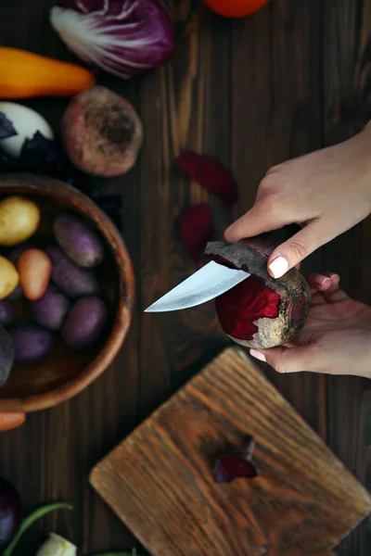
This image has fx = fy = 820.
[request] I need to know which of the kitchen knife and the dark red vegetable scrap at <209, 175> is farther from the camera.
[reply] dark red vegetable scrap
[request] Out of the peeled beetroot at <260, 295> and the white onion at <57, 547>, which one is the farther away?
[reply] white onion
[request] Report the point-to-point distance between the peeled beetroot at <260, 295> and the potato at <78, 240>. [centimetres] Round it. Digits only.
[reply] 21
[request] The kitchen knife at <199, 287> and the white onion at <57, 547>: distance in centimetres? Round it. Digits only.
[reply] 35
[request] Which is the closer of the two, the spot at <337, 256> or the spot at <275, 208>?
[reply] spot at <275, 208>
